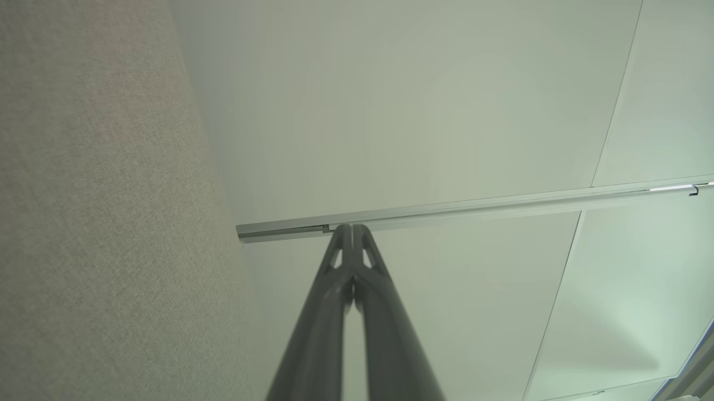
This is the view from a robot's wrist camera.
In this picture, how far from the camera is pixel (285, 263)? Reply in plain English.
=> It's 74.3 centimeters away.
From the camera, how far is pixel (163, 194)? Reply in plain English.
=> Around 22.0 centimeters.
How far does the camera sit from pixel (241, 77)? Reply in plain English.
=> 57.5 centimeters or so.
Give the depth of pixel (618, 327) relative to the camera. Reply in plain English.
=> I'd say 89.9 centimeters.
